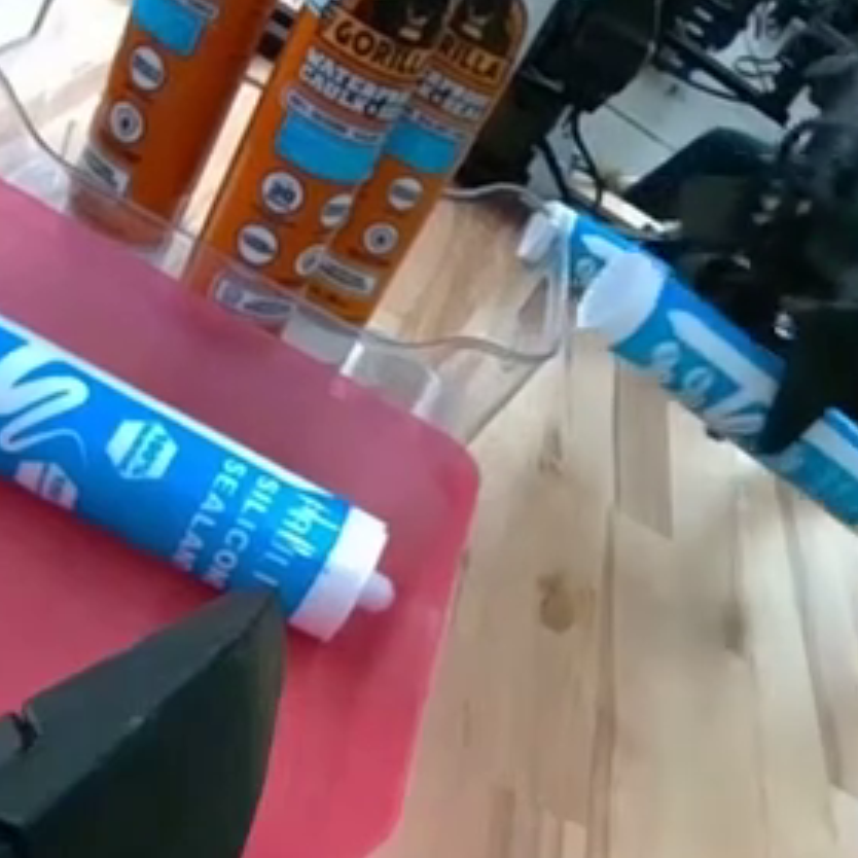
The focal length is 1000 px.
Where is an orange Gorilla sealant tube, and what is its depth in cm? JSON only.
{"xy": [279, 199], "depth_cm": 38.5}
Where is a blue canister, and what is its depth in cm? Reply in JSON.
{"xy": [643, 310], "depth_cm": 49.8}
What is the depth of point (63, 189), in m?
0.371
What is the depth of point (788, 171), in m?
0.515
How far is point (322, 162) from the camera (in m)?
0.377
